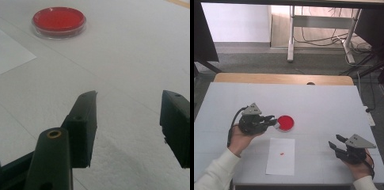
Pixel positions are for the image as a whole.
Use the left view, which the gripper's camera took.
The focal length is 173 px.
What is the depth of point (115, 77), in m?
0.201
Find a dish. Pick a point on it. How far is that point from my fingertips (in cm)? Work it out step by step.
Where the fingertips would meet: at (127, 104), depth ≈ 11.2 cm
Dish: at (59, 19), depth ≈ 26.0 cm
Ahead = object depth - fingertip depth = 26.0 - 11.2 = 14.8 cm
Right of the fingertips ≈ -9.2 cm
Down from the fingertips ≈ -12.1 cm
Straight-line distance = √(ahead² + right² + down²) = √(14.8² + (-9.2)² + (-12.1)²) = 21.2 cm
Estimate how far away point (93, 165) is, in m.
0.131
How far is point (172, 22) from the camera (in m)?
0.312
